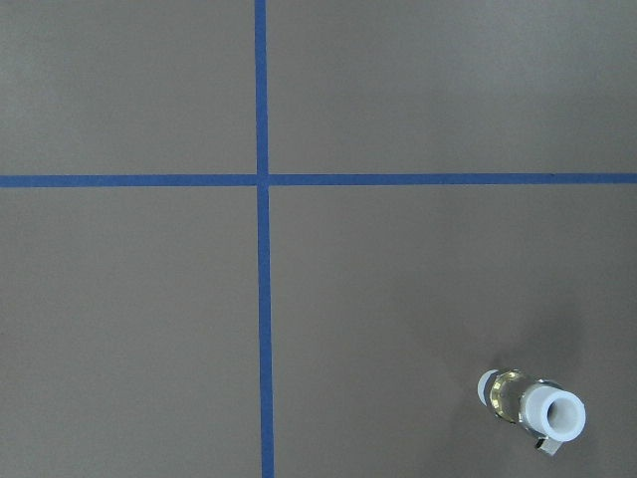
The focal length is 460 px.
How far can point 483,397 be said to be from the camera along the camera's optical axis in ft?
1.28

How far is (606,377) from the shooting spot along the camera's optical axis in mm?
416

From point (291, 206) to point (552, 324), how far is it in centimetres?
25.8

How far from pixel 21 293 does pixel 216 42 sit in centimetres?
26.8

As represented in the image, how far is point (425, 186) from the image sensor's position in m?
0.42

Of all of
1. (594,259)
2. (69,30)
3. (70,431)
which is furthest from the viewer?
(594,259)

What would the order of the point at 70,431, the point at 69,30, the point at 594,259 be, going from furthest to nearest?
the point at 594,259, the point at 69,30, the point at 70,431

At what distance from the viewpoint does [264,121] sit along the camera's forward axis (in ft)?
1.34

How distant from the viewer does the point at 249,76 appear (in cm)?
41.2

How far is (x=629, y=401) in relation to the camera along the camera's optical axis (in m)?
0.42

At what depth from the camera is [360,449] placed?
1.270 feet

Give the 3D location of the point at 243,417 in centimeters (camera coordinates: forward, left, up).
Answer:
(38.0, 6.2, -14.5)

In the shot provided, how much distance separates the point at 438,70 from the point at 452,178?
0.341 ft

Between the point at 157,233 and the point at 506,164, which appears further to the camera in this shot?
the point at 506,164

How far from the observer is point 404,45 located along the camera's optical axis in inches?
16.98

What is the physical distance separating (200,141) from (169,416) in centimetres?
23.1

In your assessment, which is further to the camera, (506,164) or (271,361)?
(506,164)

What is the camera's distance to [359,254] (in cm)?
40.5

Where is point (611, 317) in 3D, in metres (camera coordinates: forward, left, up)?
(0.423, -0.269, -0.070)

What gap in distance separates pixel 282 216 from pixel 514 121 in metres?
0.24

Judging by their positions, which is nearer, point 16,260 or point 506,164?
point 16,260

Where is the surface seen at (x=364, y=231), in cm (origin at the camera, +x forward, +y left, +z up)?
(40.8, -4.1, 0.9)

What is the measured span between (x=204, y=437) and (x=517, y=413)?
242 mm
